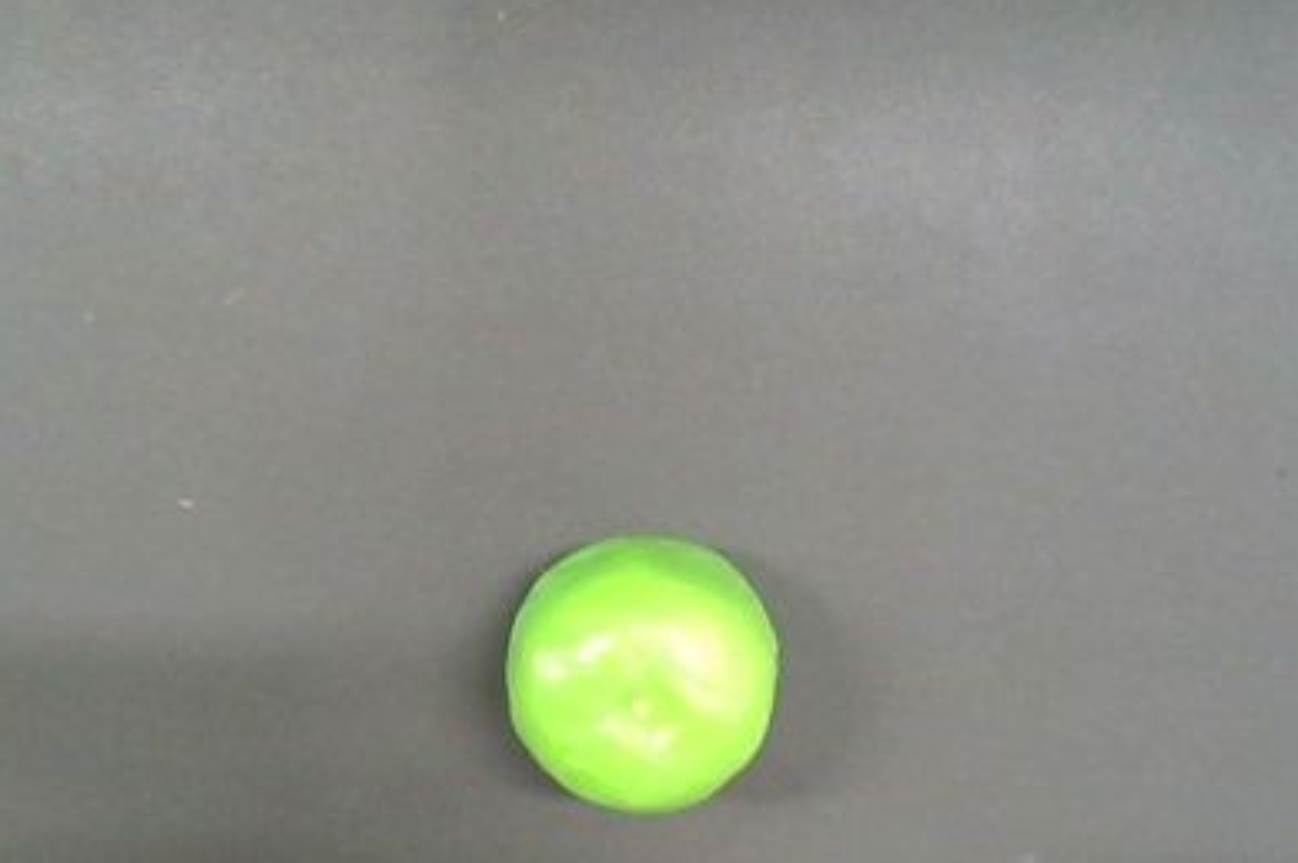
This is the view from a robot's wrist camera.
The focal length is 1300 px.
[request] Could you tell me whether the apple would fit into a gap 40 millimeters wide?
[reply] nope
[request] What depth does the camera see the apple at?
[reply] 343 millimeters
